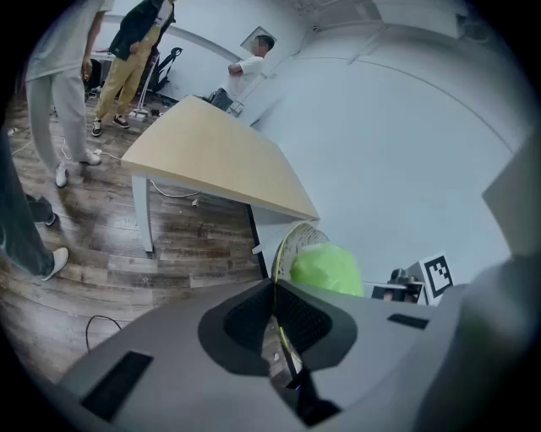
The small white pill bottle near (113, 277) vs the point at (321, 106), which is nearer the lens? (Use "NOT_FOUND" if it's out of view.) NOT_FOUND
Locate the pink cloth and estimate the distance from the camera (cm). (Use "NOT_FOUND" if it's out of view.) NOT_FOUND
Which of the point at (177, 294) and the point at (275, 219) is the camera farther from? the point at (275, 219)
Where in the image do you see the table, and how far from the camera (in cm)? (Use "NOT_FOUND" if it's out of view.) (211, 160), 44.5 centimeters
